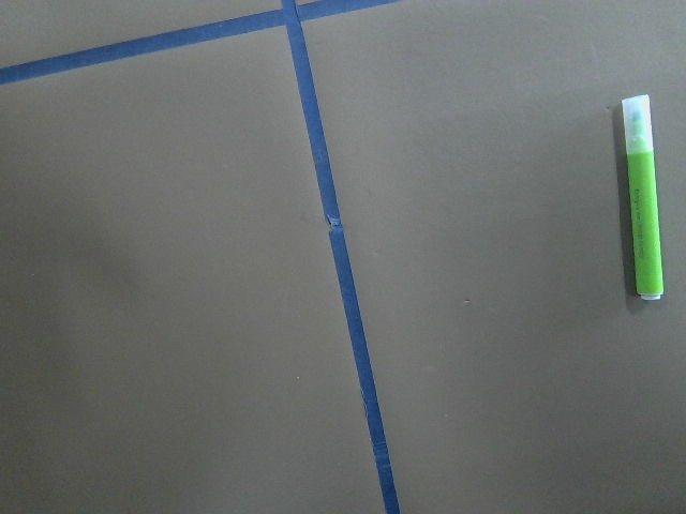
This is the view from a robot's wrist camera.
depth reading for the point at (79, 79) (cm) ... 32
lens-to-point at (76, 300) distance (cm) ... 33
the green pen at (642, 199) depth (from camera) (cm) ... 33
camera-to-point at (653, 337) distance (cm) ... 34
